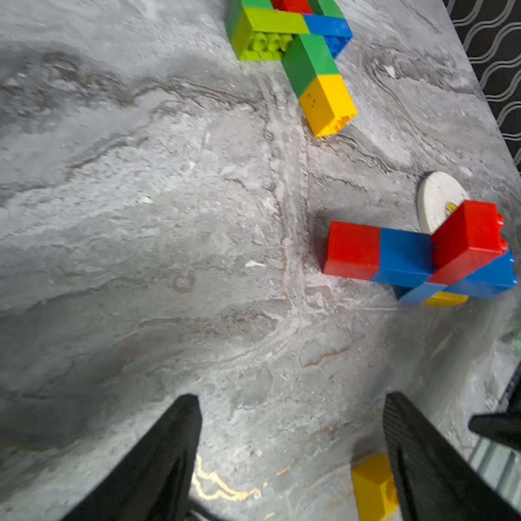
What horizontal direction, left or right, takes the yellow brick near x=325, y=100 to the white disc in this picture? right
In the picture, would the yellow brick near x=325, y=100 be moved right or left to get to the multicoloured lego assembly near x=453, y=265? right
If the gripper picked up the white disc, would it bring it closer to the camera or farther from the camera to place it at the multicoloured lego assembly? closer
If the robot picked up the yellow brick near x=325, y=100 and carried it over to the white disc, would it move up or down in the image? down
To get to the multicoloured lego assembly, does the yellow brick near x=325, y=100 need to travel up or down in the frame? down
